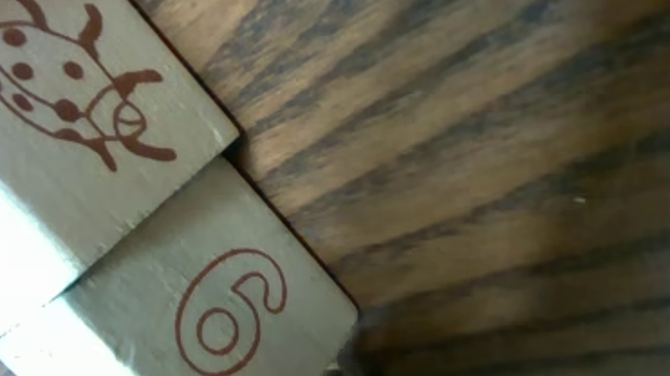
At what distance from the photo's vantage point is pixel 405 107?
0.202 feet

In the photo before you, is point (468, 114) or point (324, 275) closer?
point (468, 114)

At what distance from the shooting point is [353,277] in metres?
0.082

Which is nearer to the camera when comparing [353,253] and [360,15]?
[360,15]

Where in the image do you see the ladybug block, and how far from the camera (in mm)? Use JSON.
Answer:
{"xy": [49, 118], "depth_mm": 63}

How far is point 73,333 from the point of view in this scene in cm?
6.7

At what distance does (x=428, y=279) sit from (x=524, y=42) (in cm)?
3.4

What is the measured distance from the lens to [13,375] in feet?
0.652

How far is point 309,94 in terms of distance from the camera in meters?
0.067

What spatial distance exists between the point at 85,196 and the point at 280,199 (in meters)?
0.025

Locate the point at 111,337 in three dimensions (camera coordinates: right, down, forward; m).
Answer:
(-0.025, 0.016, 0.065)

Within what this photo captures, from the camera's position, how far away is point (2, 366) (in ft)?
0.647

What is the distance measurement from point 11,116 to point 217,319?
32 mm

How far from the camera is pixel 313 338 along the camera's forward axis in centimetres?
7.9

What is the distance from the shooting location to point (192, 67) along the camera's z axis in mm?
73

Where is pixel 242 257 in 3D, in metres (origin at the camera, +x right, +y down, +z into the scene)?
(-0.012, 0.009, 0.076)

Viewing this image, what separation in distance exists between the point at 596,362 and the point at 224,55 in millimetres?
57
